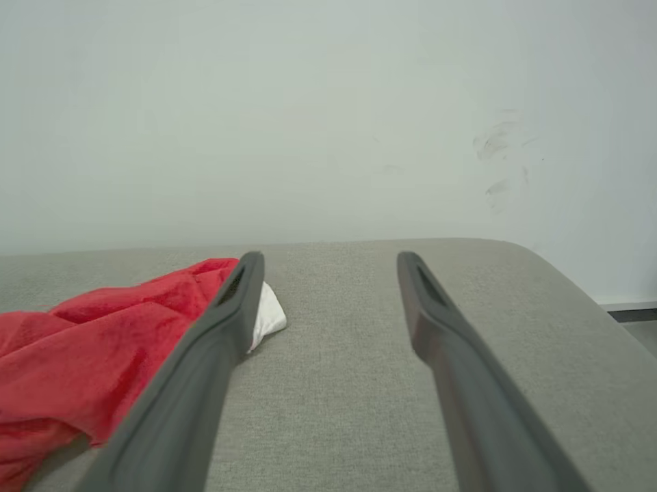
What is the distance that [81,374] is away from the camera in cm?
22.8

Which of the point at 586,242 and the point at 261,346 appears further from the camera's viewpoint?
the point at 586,242

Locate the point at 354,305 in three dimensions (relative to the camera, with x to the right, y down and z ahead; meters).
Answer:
(0.028, 0.064, 0.360)

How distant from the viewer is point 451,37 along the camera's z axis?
1.747ft

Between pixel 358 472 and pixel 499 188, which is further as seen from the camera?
pixel 499 188

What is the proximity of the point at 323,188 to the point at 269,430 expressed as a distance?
47.2 centimetres

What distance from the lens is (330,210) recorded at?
0.666m

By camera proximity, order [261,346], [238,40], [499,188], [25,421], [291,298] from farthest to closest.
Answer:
1. [499,188]
2. [238,40]
3. [291,298]
4. [261,346]
5. [25,421]

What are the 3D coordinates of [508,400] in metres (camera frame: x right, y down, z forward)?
(0.033, 0.029, 0.062)

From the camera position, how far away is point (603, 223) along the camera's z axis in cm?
69.0

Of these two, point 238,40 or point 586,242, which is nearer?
point 238,40

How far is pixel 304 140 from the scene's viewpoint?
1.971 ft

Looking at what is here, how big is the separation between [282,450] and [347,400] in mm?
61

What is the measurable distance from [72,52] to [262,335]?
0.582m

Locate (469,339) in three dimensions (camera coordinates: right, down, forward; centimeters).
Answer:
(3.1, 2.1, 7.5)

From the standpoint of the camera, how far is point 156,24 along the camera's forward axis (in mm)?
512

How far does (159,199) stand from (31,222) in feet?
0.943

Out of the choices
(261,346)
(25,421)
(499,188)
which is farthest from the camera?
(499,188)

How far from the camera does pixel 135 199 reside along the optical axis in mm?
644

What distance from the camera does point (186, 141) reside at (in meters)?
0.596

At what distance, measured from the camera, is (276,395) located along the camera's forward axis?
26.6 centimetres

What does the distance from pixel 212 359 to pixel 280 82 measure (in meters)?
0.573

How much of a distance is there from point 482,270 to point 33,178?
81.0 cm
